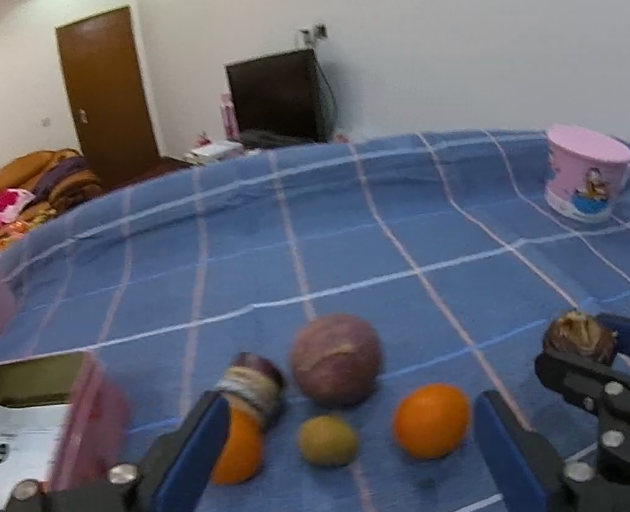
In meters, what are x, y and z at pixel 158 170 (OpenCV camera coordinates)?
(-1.834, -1.023, 4.054)

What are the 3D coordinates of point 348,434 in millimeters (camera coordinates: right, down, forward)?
(14, 82, 160)

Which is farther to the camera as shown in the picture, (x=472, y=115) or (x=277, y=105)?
(x=277, y=105)

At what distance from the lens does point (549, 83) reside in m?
0.85

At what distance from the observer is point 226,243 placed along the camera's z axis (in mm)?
374

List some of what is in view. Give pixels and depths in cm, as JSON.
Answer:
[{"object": "big purple fruit", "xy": [335, 360], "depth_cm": 17.1}, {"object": "small green-brown fruit", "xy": [328, 440], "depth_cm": 15.6}, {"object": "small dark jar", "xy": [251, 391], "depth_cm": 17.7}, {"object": "pink open tin", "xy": [73, 431], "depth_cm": 14.7}]

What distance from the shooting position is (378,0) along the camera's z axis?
1200mm

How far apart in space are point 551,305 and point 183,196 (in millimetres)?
374

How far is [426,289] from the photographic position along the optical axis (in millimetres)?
271

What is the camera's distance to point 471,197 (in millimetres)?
394

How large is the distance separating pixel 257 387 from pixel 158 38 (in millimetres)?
4008

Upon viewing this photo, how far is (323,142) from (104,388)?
1.59 metres

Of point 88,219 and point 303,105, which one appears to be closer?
point 88,219

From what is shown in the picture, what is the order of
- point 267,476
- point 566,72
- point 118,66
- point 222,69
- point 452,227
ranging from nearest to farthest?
point 267,476
point 452,227
point 566,72
point 222,69
point 118,66

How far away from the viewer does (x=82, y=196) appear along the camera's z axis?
2.77 m

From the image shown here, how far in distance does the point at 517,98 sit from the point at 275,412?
115.3 cm

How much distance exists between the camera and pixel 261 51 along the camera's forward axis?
1933 mm

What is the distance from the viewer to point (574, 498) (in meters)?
0.05
